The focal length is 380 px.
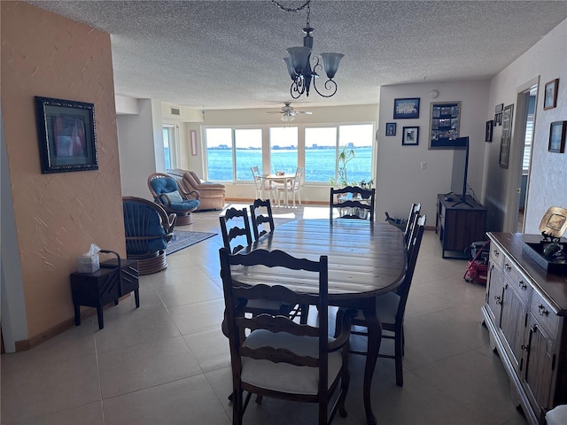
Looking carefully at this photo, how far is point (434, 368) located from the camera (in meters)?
2.38

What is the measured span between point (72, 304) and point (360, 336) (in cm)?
224

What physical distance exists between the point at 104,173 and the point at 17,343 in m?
1.42

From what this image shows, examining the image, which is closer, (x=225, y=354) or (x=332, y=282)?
(x=332, y=282)

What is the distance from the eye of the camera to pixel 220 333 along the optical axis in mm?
2852

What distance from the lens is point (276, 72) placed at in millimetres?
4754

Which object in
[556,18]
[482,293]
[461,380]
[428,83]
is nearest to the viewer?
[461,380]

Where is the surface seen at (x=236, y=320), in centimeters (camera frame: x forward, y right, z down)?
(163, -20, 46)

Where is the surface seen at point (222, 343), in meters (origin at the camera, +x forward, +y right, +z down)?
(2.70, -0.43, 0.93)

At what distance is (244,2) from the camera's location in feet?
8.16

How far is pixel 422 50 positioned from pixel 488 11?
1.09 m

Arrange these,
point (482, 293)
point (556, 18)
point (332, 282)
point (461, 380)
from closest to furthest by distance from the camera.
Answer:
point (332, 282), point (461, 380), point (556, 18), point (482, 293)

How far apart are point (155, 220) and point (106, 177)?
877mm

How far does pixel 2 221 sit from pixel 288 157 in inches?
295

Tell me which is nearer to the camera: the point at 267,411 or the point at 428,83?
the point at 267,411

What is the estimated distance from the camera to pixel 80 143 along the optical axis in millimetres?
2969

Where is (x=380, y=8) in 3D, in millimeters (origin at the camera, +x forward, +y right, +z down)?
(2605, 664, -1397)

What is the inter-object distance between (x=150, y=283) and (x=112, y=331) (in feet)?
3.40

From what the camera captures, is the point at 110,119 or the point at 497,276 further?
the point at 110,119

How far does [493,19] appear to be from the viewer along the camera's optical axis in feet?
9.34

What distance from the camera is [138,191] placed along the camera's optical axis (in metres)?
7.84

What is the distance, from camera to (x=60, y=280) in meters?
2.88

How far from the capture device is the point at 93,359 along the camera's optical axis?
253 cm
